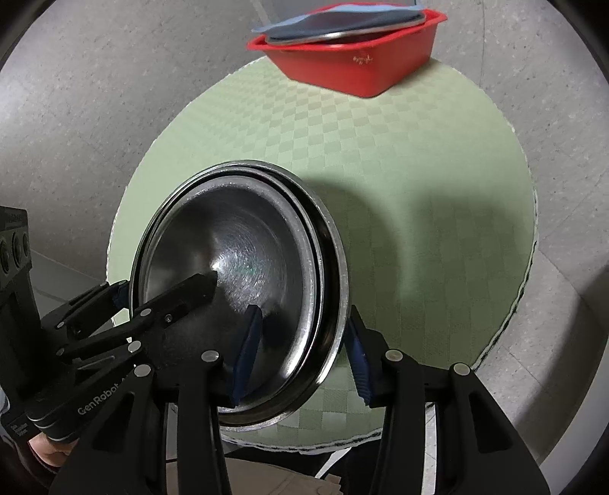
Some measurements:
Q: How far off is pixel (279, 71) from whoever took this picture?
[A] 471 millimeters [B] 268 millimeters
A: B
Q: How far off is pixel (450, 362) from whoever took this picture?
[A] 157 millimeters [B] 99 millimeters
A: B
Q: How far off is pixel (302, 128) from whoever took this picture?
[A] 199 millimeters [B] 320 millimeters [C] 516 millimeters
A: A
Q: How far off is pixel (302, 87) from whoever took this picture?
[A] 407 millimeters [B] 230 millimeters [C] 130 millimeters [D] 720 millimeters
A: B
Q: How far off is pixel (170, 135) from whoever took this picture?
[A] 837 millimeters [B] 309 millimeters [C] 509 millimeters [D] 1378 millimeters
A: B
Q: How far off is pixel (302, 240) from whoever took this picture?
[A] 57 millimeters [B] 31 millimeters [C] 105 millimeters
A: C
